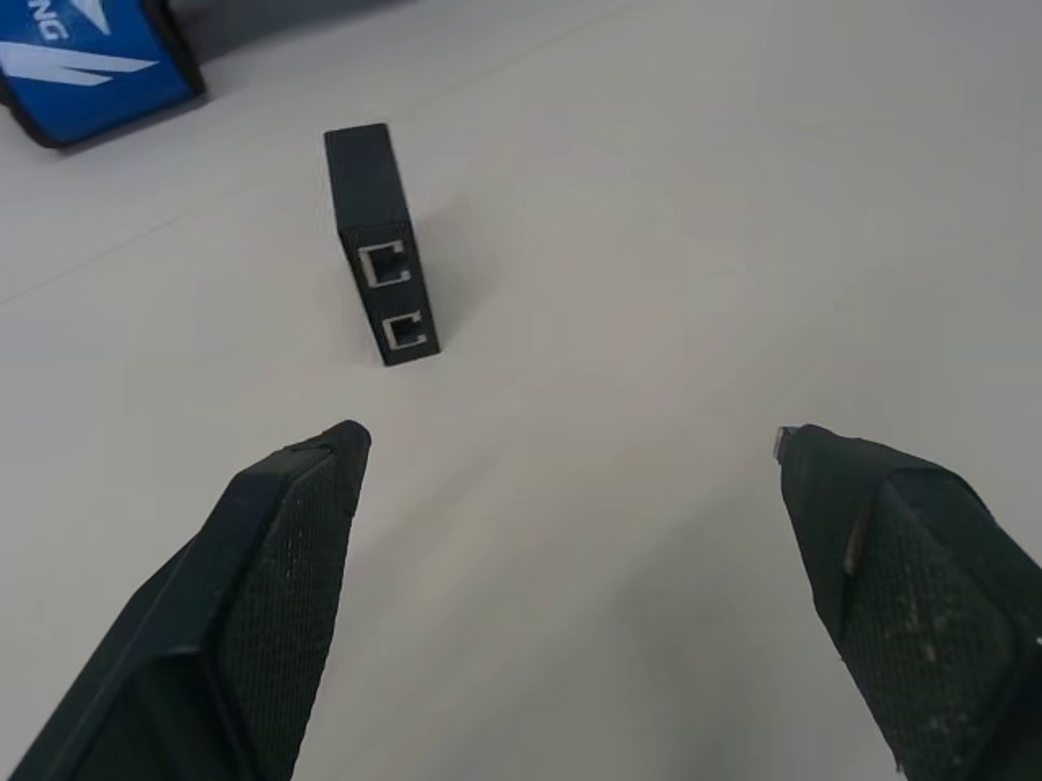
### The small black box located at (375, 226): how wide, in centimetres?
Around 1.7 cm across.

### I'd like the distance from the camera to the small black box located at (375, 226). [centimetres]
Around 16.1 cm.

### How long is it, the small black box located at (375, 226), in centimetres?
That's around 6.9 cm.

